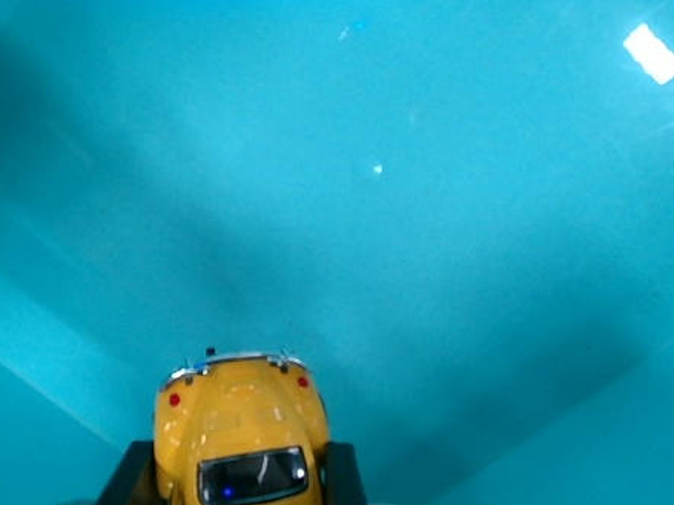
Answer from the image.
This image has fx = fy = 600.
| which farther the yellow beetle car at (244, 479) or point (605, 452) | Point (605, 452) |
